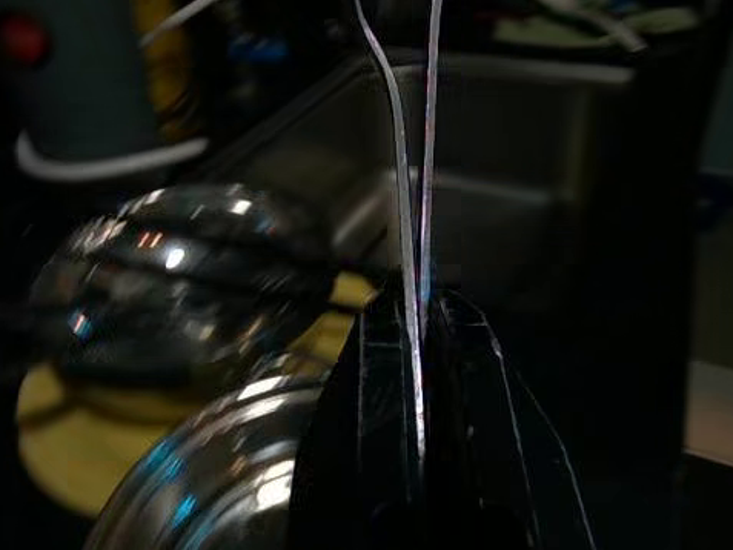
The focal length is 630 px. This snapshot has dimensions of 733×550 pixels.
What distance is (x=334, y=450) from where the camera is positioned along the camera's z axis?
72mm

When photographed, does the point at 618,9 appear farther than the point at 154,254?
Yes

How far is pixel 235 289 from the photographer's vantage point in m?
0.34

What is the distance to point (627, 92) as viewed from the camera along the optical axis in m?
0.66

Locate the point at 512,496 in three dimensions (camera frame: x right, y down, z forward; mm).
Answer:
(15, 23, 67)

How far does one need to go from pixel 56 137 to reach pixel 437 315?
19.49 inches

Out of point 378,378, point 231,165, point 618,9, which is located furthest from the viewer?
point 618,9

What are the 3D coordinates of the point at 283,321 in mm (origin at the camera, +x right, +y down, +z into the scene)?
(-42, 23, 323)

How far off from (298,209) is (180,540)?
20.0 centimetres

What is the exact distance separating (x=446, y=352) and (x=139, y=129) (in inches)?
19.89

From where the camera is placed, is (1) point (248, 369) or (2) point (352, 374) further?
(1) point (248, 369)

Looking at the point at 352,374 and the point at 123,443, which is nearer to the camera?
the point at 352,374

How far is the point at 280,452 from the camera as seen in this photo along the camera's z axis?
10.93 inches

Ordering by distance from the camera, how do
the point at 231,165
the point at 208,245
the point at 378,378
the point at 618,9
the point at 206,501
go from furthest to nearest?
the point at 618,9 > the point at 231,165 > the point at 208,245 > the point at 206,501 > the point at 378,378

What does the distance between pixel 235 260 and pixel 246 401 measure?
9.9 centimetres

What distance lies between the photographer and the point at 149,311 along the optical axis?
1.067ft

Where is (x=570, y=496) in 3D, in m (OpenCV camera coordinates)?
(0.022, 0.023, 0.068)

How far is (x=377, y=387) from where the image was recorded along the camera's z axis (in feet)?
0.26

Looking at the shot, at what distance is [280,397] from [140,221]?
153 millimetres

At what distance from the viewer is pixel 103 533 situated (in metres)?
0.25

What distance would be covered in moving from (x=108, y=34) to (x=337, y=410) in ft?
1.62

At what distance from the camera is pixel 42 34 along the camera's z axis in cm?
44.9

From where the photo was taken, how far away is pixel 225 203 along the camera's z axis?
39.0cm
